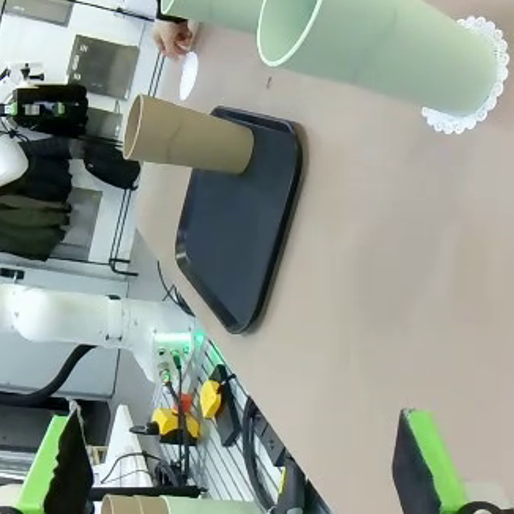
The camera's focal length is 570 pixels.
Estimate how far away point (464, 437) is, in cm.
36.1
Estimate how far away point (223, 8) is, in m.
0.65
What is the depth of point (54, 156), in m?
4.18
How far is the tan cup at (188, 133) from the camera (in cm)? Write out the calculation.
Actual span: about 6.9 cm
Edge pixels: (185, 164), (192, 110)
Span in the image = sqrt((192 - 185)^2 + (164 - 110)^2) = 54 px
Distance = focal length * actual span / span in the image = 570 * 6.9 / 54 = 72.8 cm
